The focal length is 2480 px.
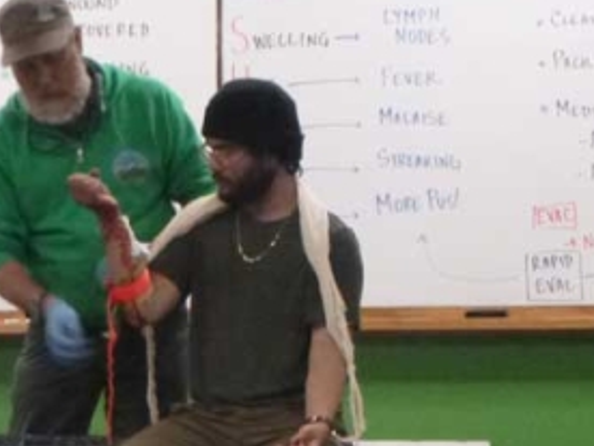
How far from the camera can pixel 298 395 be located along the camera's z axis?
4480mm

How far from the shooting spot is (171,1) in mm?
6620

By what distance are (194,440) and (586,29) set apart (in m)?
2.30

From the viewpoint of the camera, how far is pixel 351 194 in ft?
21.2

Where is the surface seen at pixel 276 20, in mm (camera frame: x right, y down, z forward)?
(-53, -530, 6534)

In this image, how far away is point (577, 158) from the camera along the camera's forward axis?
632 centimetres

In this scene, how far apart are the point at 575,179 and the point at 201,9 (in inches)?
43.3

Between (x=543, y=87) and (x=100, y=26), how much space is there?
1217 mm

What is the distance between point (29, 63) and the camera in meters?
4.61

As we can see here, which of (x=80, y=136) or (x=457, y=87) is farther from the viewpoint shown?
(x=457, y=87)

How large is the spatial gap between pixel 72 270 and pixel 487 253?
1.86 metres

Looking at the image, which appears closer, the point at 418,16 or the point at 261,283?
the point at 261,283

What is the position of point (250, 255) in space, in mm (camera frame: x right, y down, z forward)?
(-84, 59, 4496)

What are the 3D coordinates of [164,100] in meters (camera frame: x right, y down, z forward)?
(-0.25, -0.23, 4.78)

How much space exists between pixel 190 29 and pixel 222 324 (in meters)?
2.21

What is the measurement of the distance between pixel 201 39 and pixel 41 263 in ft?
6.24

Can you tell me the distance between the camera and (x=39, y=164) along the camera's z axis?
4.74m

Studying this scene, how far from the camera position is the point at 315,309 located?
445 centimetres

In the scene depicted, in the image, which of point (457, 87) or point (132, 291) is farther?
point (457, 87)

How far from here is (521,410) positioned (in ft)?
21.0

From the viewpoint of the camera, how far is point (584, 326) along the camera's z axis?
248 inches
